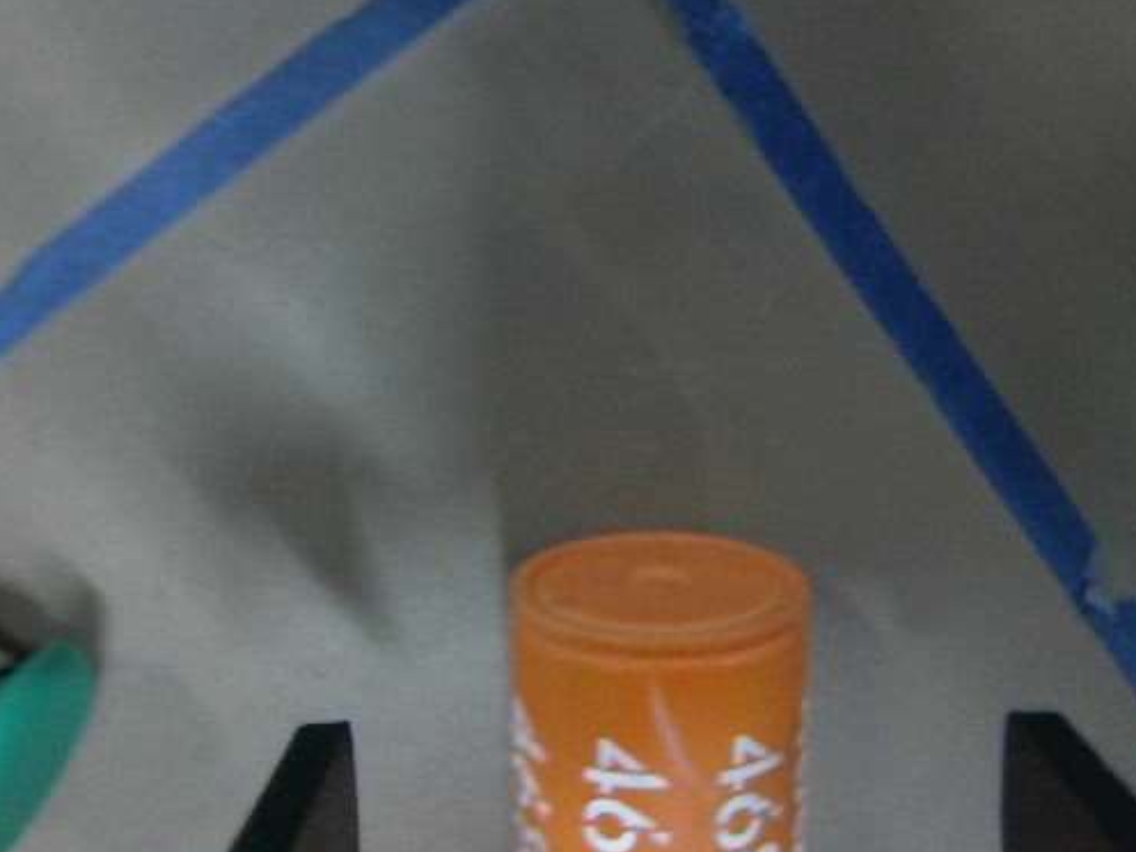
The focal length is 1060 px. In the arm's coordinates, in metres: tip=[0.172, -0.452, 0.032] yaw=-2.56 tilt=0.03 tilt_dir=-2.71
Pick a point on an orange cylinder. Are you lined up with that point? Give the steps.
Orange cylinder: at (656, 727)
Spot straight below the gripper: (670, 742)
Error right in the picture ≈ -0.002 m
Error up in the picture ≈ 0.006 m
Picture right, in the arm's axes = (cos(yaw), sin(yaw)) = (cos(-2.56), sin(-2.56)) = (-0.836, -0.549)
Picture up, in the arm's axes = (-sin(yaw), cos(yaw)) = (0.549, -0.836)
Move = error right * picture right + error up * picture up = -0.002 * (-0.836, -0.549) + 0.006 * (0.549, -0.836) = (0.005, -0.004) m
Goal = tip + move = (0.172, -0.452) + (0.005, -0.004) = (0.177, -0.456) m
Length of the move = sqrt(0.005^2 + (-0.004)^2) = 0.006 m
Lined up (within 0.02 m)? 0.006 < 0.02, so yes
